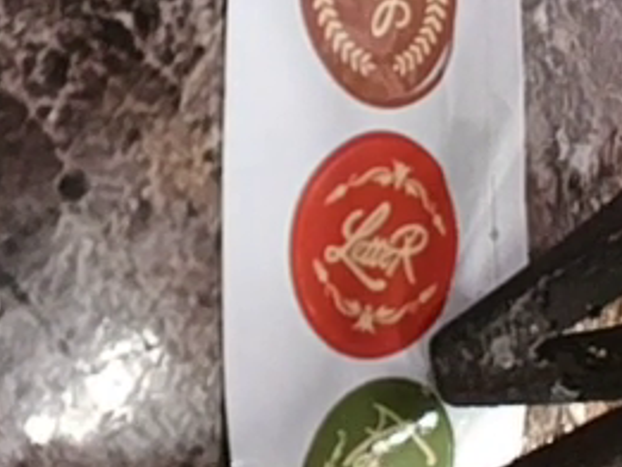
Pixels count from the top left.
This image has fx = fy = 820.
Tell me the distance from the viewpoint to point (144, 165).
9.1 centimetres
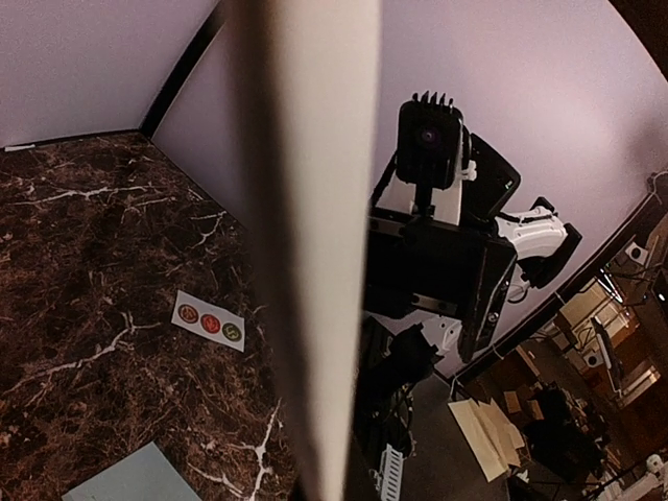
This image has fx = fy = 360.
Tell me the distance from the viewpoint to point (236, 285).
59.8 centimetres
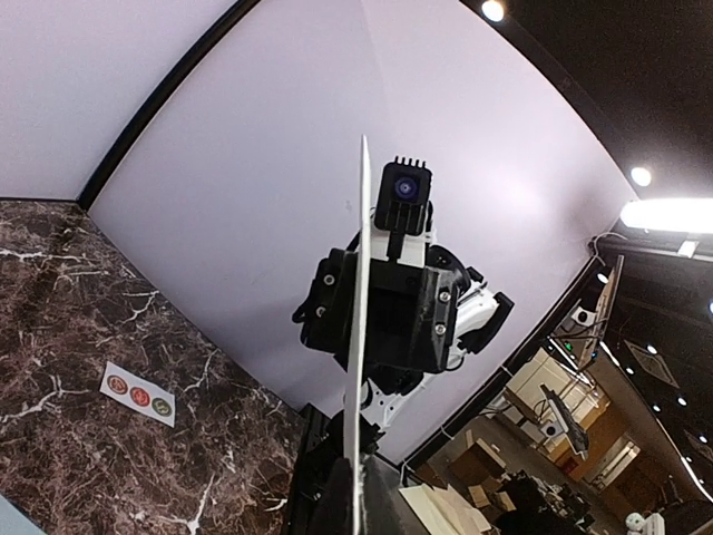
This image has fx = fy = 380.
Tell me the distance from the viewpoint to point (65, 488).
25.6 centimetres
